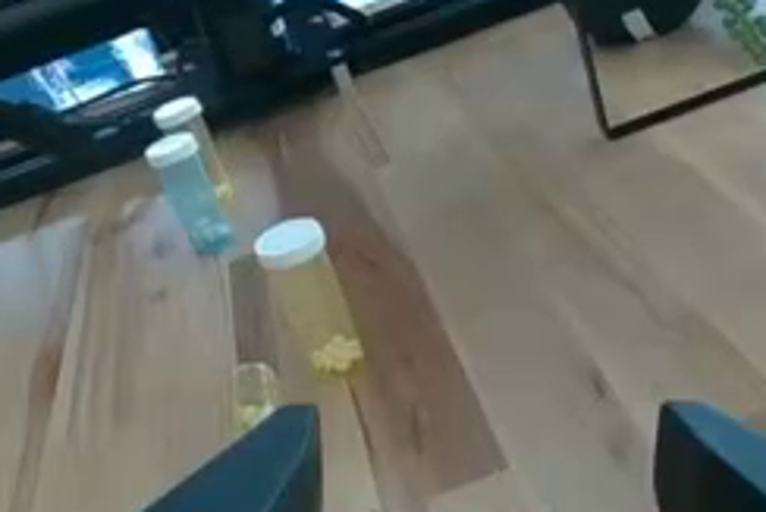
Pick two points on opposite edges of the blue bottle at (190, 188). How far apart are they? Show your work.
Actual span ≈ 6.5 cm
Edge pixels: (165, 140), (223, 249)
Span in pixels = √((223 - 165)² + (249 - 140)²) = 123 px
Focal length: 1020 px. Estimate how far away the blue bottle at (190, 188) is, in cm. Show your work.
Depth = focal length × actual span / span in pixels = 1020 × 6.5 / 123 = 53.9 cm
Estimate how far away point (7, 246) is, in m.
0.657
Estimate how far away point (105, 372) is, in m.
0.474
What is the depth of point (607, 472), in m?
0.319
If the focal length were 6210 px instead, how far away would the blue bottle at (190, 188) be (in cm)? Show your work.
Depth = focal length × actual span / span in pixels = 6210 × 6.5 / 123 = 328.2 cm
